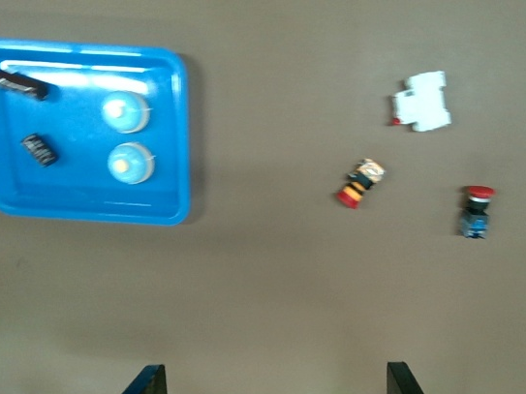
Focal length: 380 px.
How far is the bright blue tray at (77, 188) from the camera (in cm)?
57.9
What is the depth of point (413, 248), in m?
0.628
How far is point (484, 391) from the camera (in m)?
0.706
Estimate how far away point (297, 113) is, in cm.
57.4
